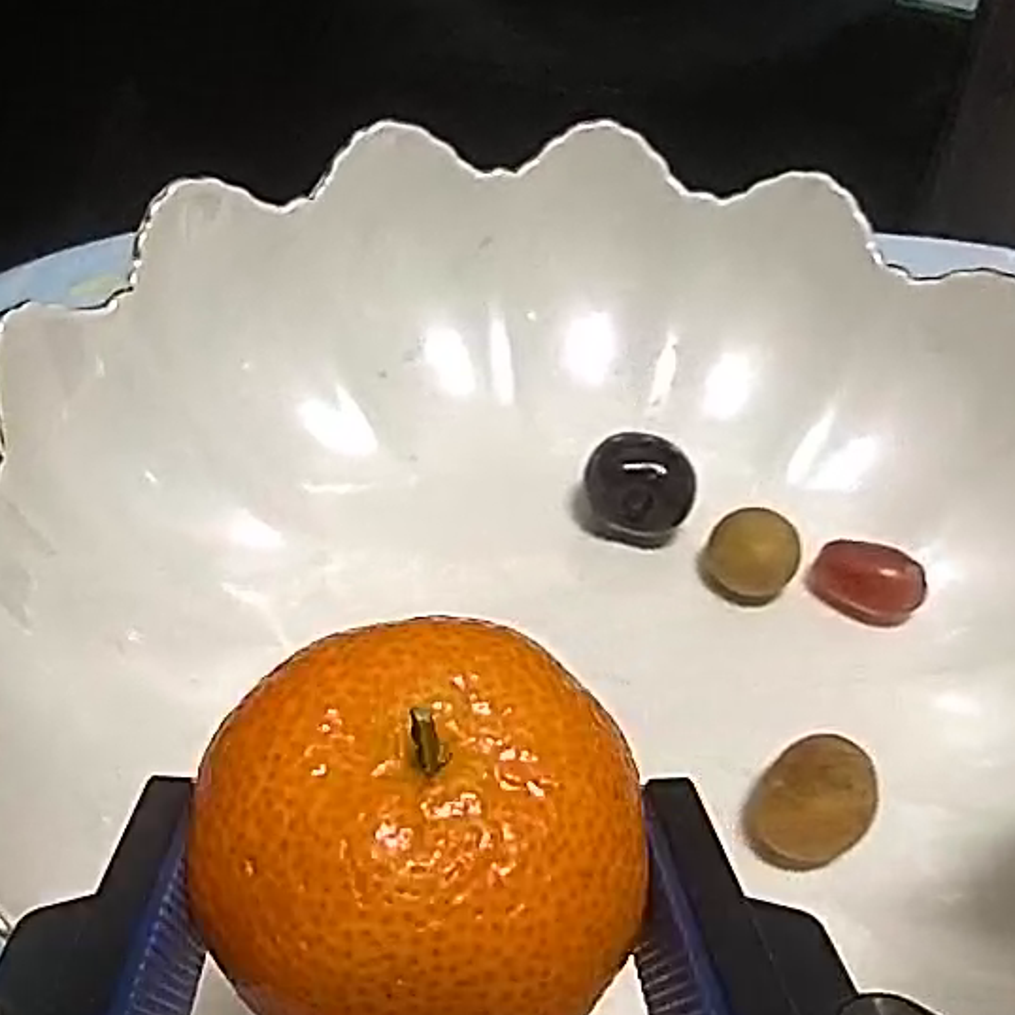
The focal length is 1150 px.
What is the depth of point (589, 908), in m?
0.096
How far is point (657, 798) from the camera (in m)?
0.111
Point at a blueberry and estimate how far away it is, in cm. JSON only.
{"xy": [634, 483], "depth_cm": 27.7}
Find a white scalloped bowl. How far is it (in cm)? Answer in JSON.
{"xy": [340, 408], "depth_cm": 29.3}
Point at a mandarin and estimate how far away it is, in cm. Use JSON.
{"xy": [414, 815], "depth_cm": 9.4}
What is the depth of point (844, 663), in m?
0.268
